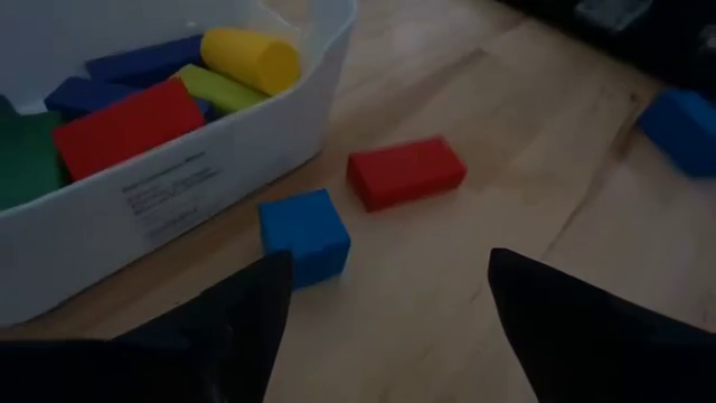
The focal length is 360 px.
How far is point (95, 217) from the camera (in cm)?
12.1
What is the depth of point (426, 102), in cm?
26.2
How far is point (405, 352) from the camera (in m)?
0.15
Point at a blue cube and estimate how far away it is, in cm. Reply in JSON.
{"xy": [304, 234], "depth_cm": 14.5}
